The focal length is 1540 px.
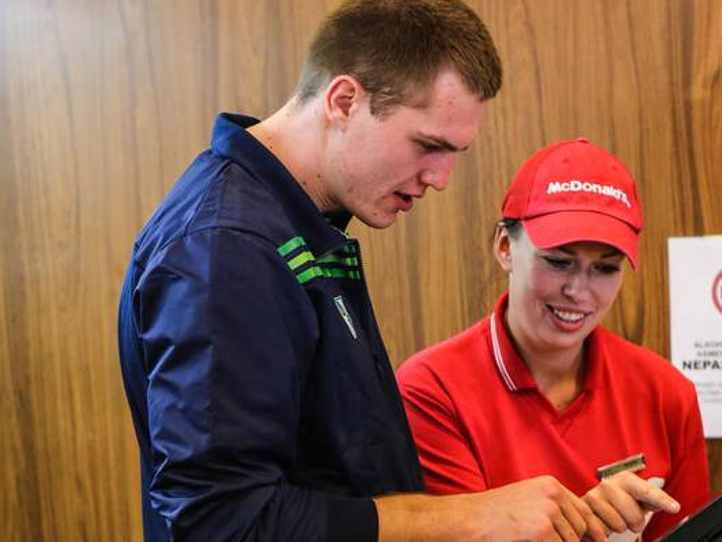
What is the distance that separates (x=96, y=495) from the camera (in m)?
3.93

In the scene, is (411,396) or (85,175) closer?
(411,396)

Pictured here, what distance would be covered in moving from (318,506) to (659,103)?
6.08 ft

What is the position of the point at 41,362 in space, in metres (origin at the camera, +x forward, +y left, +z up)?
(3.97, 0.83, -0.24)

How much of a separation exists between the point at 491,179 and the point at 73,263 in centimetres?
112

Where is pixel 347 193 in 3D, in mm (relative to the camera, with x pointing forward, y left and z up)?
(2034, 18, 101)

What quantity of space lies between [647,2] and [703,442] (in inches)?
44.9

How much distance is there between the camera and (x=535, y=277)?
2.56 meters

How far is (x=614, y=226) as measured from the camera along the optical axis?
255 centimetres

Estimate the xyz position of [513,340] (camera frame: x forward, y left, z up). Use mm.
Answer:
(2594, -255, -117)

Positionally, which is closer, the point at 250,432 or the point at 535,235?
the point at 250,432

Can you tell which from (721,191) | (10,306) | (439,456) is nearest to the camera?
(439,456)

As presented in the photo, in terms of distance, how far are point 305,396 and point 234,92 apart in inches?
76.0

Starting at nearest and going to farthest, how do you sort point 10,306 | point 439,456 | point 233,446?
point 233,446, point 439,456, point 10,306

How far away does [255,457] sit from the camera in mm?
1770

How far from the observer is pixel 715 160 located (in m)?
3.35

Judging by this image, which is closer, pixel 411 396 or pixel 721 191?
pixel 411 396

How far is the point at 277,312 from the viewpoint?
182cm

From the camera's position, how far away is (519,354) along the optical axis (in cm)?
258

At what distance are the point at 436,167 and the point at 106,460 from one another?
6.93ft

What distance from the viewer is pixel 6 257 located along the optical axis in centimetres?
398

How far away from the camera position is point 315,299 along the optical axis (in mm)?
1919

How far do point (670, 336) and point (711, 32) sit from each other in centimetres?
65
